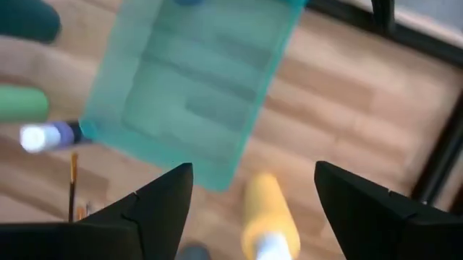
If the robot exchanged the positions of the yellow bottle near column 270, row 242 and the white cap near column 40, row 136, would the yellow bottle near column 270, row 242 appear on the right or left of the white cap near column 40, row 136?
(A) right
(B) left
(B) left
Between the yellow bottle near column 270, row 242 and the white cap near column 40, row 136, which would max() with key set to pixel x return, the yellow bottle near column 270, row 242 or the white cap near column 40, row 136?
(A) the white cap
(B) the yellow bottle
(B) the yellow bottle
